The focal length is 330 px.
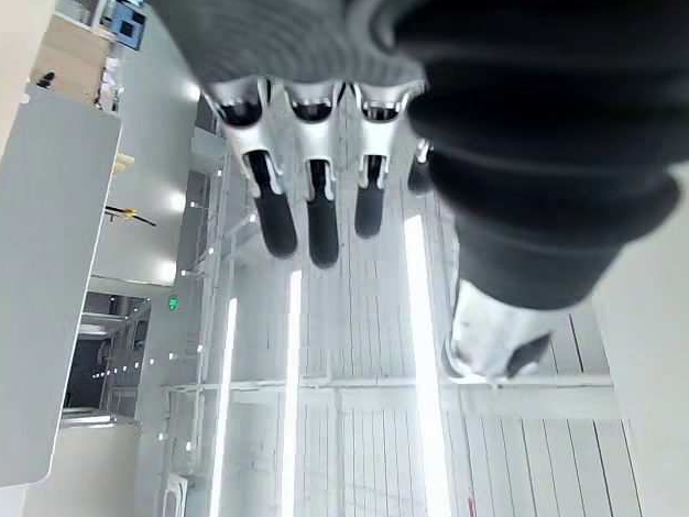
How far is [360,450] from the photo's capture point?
2942 mm

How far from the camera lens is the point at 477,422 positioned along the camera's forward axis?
2.276m

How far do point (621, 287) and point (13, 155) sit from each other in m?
2.104

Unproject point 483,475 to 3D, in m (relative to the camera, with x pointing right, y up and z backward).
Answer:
(0.941, -1.468, -2.170)

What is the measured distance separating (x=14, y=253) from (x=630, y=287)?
80.21 inches

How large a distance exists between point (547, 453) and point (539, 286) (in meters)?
2.580

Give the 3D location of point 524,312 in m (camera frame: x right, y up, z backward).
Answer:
(0.043, -0.013, -0.078)

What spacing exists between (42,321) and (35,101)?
25.36 inches

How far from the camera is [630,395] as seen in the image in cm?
127.8

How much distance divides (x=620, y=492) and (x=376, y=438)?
1.699 meters

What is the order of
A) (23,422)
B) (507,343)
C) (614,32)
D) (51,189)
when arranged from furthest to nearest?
1. (51,189)
2. (23,422)
3. (507,343)
4. (614,32)

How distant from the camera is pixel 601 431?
1.848 meters

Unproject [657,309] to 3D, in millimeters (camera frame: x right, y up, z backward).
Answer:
(1207, -197, -1235)

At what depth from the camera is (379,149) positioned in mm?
160

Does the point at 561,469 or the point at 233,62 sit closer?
the point at 233,62

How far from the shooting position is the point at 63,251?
902mm

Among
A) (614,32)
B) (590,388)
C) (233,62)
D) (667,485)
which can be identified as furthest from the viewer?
(590,388)

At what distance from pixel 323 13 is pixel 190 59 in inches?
2.01

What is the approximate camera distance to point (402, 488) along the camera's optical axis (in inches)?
101.28

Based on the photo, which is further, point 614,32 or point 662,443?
point 662,443

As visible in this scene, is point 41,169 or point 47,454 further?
point 41,169

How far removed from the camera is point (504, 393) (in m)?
2.214

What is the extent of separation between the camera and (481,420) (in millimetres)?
2265
